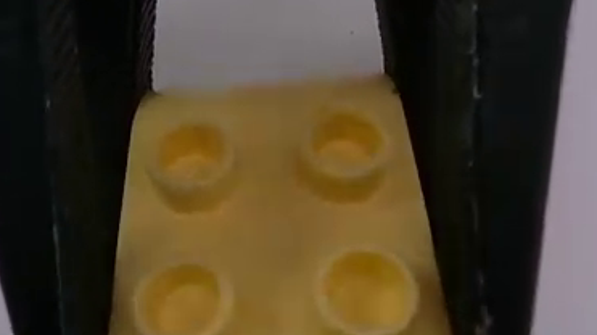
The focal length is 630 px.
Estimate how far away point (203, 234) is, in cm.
6.7
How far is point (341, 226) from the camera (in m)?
0.066
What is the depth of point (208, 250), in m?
0.066
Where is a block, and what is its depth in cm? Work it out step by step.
Location: (279, 318)
Opposite edges: (117, 264), (434, 258)
Span in the image = sqrt((434 - 117)^2 + (264 - 258)^2) = 317 px
Real span ≈ 3.2 cm
Distance = focal length * real span / span in the image = 630 * 3.2 / 317 = 6.4 cm
